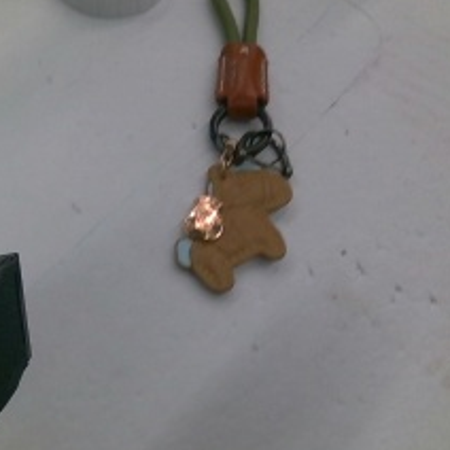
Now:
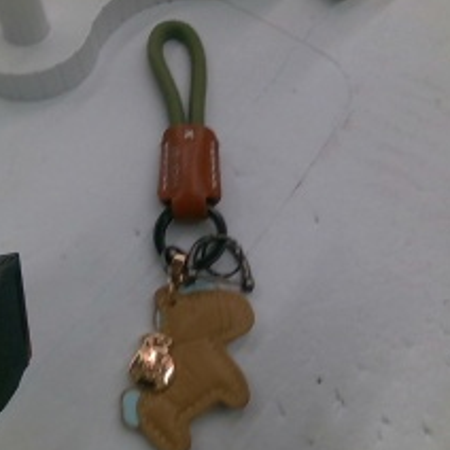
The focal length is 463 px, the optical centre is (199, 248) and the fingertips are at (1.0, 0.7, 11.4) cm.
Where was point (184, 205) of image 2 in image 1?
[238, 102]
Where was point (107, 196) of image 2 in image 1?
[169, 95]
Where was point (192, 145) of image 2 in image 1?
[246, 59]
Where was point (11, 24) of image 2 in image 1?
out of view
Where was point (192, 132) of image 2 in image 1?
[246, 48]
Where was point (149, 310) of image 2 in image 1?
[203, 182]
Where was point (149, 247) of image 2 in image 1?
[204, 137]
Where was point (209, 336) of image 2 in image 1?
[253, 205]
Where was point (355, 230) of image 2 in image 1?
[379, 144]
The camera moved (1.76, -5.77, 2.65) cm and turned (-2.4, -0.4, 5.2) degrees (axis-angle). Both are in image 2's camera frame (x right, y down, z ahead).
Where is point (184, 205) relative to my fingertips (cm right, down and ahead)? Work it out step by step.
Match in image 1: (238, 102)
Lens distortion: small
Without the rotation = (238, 102) rotated by (2.4, 0.4, -5.2) degrees = (227, 77)
Parallax in y = 77 − 205 = -128 px
Pixels from centre = 77 − 248 = -171 px
Depth = (focal length × move down − pixels from centre × move ahead) ÷ parallax = (463 × (-5.77) − (-171) × 2.65) ÷ (-128) = (-2671.51 − (-453.15)) ÷ (-128) = -2218.36 ÷ (-128) = 17.3 cm
Right of the camera = (x − centre x) × depth ÷ focal length = (184 − 199) × 17.3 ÷ 463 = -0.6 cm
Down from the camera = (y − centre y) × depth ÷ focal length = (205 − 248) × 17.3 ÷ 463 = -1.6 cm
Offset = (right, down, depth) − fingertips = (-0.6, -1.6, 17.3) − (1.0, 0.7, 11.4) = (-1.6, -2.3, 5.9) cm
Between the fingers? no
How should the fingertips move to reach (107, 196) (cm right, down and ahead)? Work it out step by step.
Match in image 1: (169, 95)
Lens distortion: small
Without the rotation = (169, 95) rotated by (2.4, 0.4, -5.2) degrees = (157, 77)
Parallax in y = 77 − 196 = -119 px
Pixels from centre = 77 − 248 = -171 px
Depth = (focal length × move down − pixels from centre × move ahead) ÷ parallax = (463 × (-5.77) − (-171) × 2.65) ÷ (-119) = (-2671.51 − (-453.15)) ÷ (-119) = -2218.36 ÷ (-119) = 18.6 cm
Right of the camera = (x − centre x) × depth ÷ focal length = (107 − 199) × 18.6 ÷ 463 = -3.7 cm
Down from the camera = (y − centre y) × depth ÷ focal length = (196 − 248) × 18.6 ÷ 463 = -2.1 cm
Offset = (right, down, depth) − fingertips = (-3.7, -2.1, 18.6) − (1.0, 0.7, 11.4) = (-4.7, -2.8, 7.2) cm
Between the fingers? no
